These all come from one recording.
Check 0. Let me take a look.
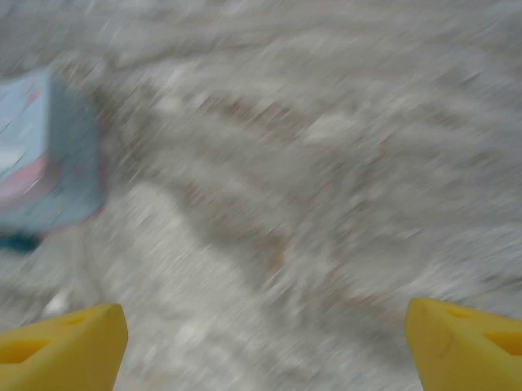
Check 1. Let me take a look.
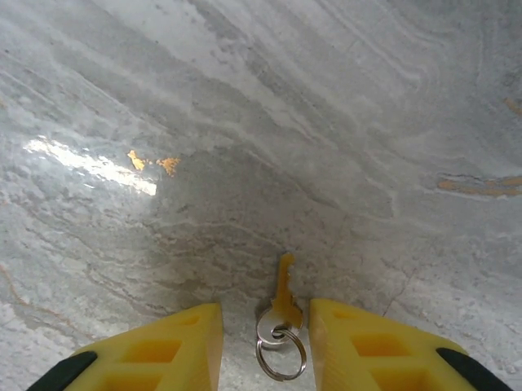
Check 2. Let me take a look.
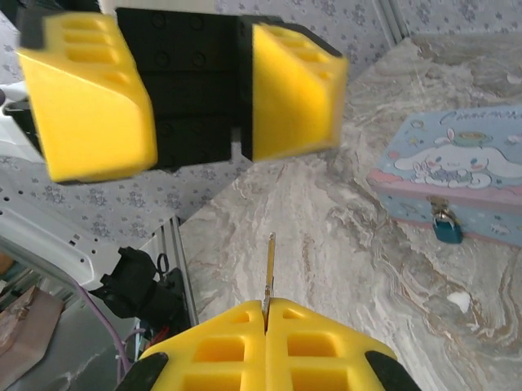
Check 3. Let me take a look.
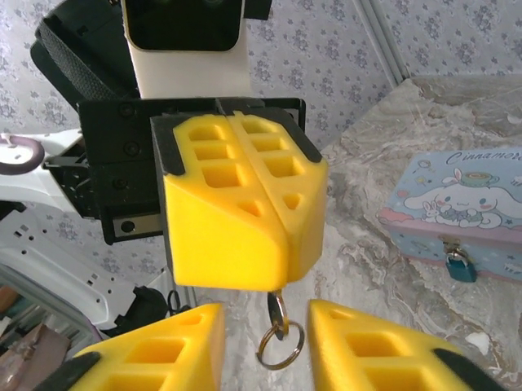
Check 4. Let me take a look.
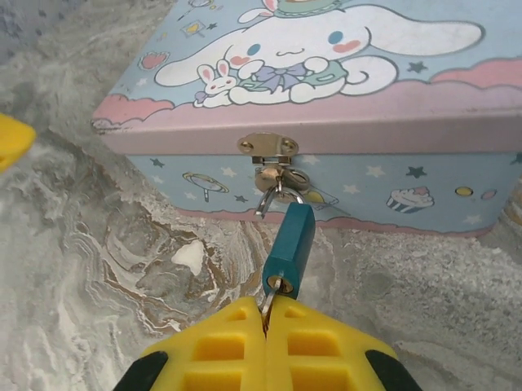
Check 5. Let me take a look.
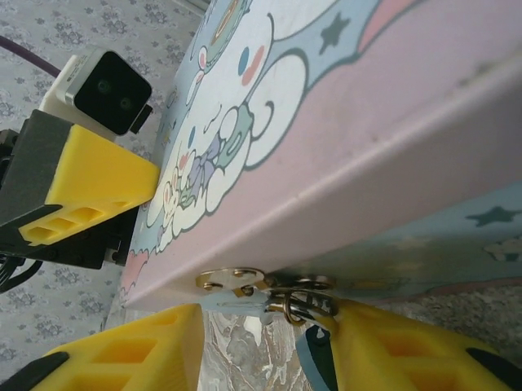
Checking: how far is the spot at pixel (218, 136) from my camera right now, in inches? 2.9 in
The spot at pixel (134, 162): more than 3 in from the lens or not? yep
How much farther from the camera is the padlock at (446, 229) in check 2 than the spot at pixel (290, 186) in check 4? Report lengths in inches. 8.2 in
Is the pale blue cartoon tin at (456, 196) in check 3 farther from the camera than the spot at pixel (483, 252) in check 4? yep
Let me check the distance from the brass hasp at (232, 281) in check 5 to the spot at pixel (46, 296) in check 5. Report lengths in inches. 29.4 in
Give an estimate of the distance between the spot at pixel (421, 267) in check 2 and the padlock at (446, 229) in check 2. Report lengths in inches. 1.9 in
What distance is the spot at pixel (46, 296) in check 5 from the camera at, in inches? 25.4 in
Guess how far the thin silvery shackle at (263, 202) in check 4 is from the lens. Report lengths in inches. 5.1 in
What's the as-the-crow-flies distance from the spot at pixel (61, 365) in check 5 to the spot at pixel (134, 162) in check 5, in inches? 3.4 in
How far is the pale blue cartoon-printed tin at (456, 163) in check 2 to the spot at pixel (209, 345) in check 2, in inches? 13.3 in
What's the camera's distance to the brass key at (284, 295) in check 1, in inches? 3.5 in
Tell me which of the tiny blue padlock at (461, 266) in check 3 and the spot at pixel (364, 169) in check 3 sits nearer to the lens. the tiny blue padlock at (461, 266) in check 3
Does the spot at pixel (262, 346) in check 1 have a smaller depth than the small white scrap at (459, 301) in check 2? yep
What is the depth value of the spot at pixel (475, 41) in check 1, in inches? 2.6 in
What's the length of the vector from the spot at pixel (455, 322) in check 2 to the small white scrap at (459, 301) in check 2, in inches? 0.9 in
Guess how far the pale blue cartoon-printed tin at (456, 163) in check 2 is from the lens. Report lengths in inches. 12.8 in
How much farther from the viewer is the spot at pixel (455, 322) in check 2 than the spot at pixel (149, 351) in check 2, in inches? 9.2 in
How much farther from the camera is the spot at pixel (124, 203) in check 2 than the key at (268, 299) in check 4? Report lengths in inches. 26.6 in
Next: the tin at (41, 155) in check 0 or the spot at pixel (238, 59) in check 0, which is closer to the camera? the tin at (41, 155) in check 0
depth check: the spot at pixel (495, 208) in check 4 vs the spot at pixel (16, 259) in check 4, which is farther the spot at pixel (16, 259) in check 4
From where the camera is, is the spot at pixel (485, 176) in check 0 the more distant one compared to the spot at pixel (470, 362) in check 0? yep
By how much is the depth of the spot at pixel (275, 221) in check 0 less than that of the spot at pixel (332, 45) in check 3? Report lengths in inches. 20.1 in
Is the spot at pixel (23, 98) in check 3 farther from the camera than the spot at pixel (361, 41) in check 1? yep
